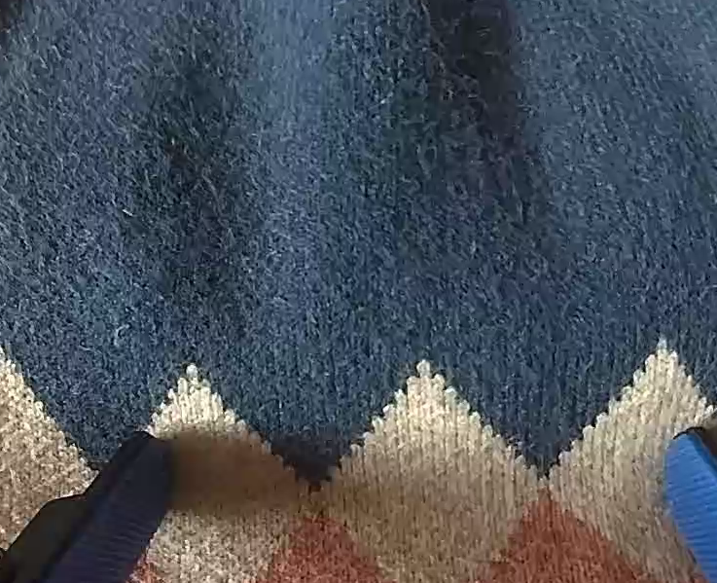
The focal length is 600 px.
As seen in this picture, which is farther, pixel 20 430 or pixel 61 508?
pixel 20 430

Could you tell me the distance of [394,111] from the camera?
11.6 cm

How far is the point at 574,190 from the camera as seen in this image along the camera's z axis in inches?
4.41

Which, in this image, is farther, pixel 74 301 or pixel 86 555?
pixel 74 301

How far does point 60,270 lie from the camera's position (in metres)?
0.11

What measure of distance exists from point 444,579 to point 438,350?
4.5 cm

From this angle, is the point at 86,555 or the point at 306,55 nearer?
the point at 86,555

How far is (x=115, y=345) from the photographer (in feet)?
0.37

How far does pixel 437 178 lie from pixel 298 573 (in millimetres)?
81

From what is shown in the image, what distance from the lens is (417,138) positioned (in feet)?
0.38

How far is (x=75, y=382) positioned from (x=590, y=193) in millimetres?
110

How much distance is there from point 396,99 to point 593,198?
4.4cm

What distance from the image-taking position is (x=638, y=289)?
0.353 ft

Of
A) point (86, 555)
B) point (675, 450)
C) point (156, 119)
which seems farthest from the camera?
point (156, 119)

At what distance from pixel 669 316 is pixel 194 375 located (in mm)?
93

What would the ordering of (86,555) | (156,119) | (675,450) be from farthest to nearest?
(156,119), (675,450), (86,555)

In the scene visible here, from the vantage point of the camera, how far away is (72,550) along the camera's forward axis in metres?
0.07

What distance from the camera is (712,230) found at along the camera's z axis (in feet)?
0.35

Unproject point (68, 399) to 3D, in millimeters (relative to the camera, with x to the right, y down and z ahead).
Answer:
(-60, 22, 112)

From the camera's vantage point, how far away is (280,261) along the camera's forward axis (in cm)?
11.4

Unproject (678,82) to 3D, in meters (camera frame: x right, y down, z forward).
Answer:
(0.072, -0.048, 0.117)

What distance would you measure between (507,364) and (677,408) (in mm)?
37

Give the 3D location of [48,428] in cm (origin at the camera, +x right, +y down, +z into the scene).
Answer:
(-6.5, 2.9, 11.2)
